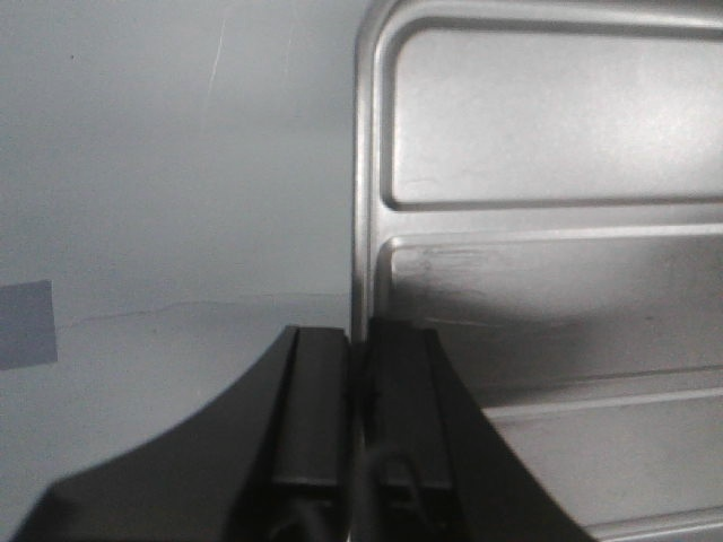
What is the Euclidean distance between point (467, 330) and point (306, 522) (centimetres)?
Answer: approx. 6.8 cm
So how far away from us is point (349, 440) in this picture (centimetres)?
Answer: approx. 9.5 cm
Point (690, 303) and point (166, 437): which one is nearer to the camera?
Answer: point (166, 437)
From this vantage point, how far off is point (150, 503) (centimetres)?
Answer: approx. 6.0 cm
